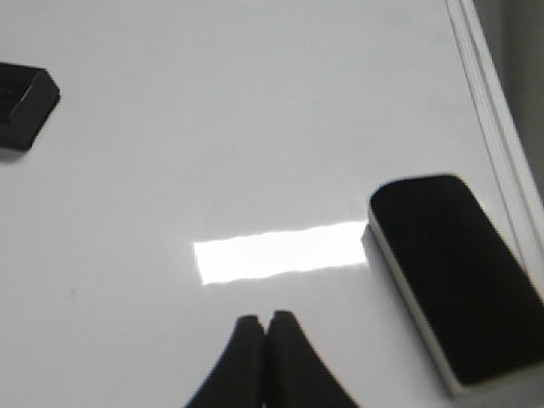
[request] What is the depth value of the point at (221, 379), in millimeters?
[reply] 86 mm
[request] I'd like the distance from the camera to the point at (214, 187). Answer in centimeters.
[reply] 34.0 cm
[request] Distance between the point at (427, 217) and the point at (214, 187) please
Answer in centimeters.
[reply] 13.1 cm
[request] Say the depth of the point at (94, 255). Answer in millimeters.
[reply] 317 mm
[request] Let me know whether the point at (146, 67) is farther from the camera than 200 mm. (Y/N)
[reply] Y
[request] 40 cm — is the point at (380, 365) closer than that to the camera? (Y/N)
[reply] Y
